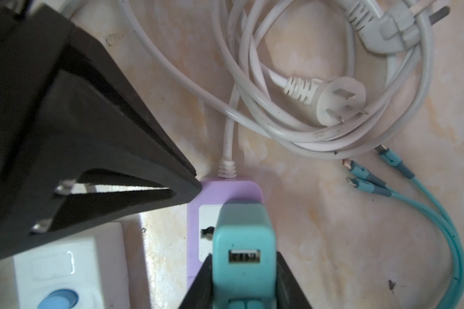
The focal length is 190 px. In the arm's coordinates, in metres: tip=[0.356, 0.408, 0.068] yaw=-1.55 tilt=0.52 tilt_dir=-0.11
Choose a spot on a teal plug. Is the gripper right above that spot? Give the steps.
Teal plug: pixel (244, 240)
Spot straight below the gripper: (241, 262)
Gap right in the image ~ -0.001 m
Gap up in the image ~ 0.019 m
Image right, in the arm's axes = (cos(yaw), sin(yaw)) = (cos(-1.55), sin(-1.55)) = (0.021, -1.000)
Image up, in the arm's axes = (-sin(yaw), cos(yaw)) = (1.000, 0.021)
Move = gap right * image right + gap up * image up = -0.001 * (0.021, -1.000) + 0.019 * (1.000, 0.021) = (0.019, 0.001) m
Goal = tip + move = (0.356, 0.408) + (0.019, 0.001) = (0.375, 0.409) m
Distance to move = sqrt(0.019**2 + 0.001**2) = 0.019 m
Lined up (within 0.02 m)? 0.019 < 0.02, so yes
